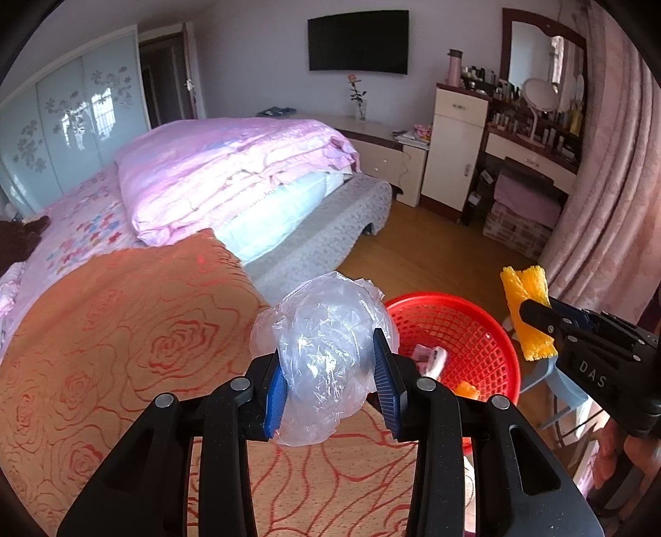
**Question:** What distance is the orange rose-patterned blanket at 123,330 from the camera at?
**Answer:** 215 millimeters

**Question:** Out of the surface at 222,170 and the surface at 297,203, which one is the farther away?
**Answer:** the surface at 297,203

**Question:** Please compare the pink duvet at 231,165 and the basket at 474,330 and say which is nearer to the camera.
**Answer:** the basket

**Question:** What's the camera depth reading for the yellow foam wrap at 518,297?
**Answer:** 163 millimeters

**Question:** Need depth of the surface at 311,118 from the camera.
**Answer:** 1871 millimeters

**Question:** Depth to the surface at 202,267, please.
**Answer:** 288 millimeters

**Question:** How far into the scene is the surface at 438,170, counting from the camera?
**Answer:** 1296 millimeters

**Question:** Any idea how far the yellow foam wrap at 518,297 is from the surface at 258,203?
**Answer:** 735 millimeters

